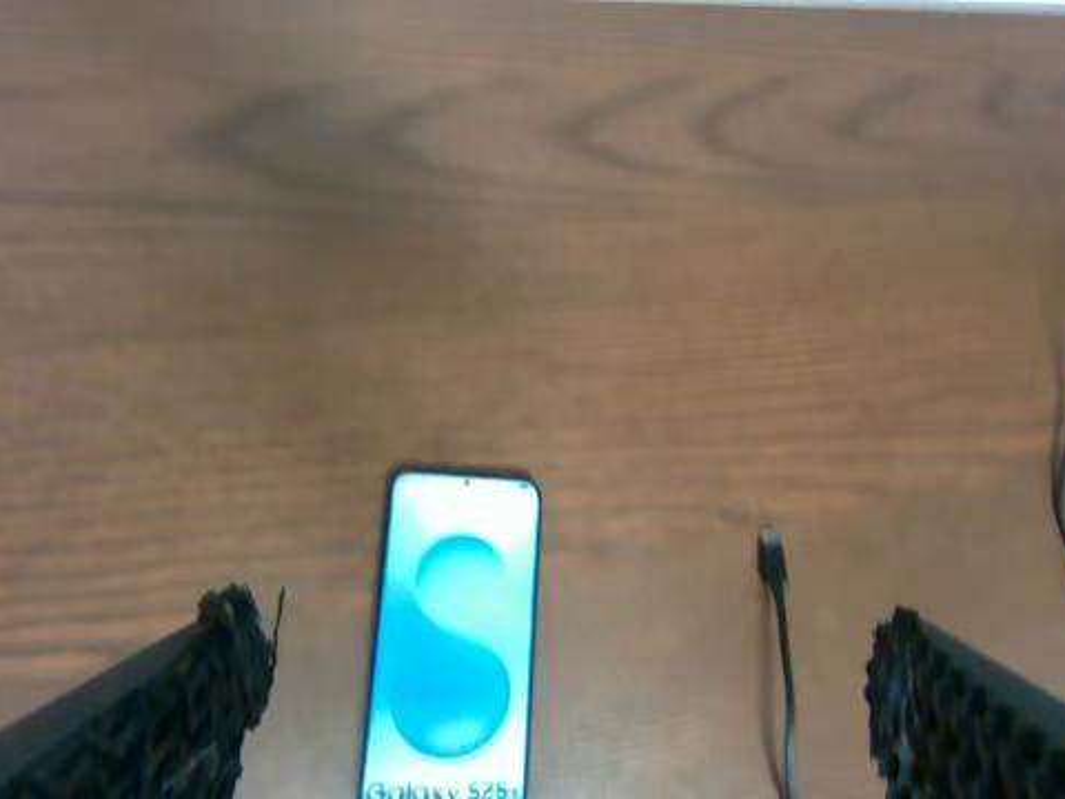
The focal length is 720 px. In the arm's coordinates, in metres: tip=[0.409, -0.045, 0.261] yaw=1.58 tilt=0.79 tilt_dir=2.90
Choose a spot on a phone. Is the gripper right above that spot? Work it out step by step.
Phone: at (458, 600)
Where the gripper would land: (425, 633)
Error right in the picture ≈ 0.015 m
Error up in the picture ≈ 0.016 m
Picture right, in the arm's axes = (cos(yaw), sin(yaw)) = (cos(1.58), sin(1.58)) = (-0.009, 1.000)
Picture up, in the arm's axes = (-sin(yaw), cos(yaw)) = (-1.000, -0.009)
Move = error right * picture right + error up * picture up = 0.015 * (-0.009, 1.000) + 0.016 * (-1.000, -0.009) = (-0.016, 0.015) m
Target = tip + move = (0.409, -0.045) + (-0.016, 0.015) = (0.393, -0.030) m
Distance to move = sqrt((-0.016)^2 + 0.015^2) = 0.022 m
Lined up (within 0.02 m)? 0.022 >= 0.02, so no
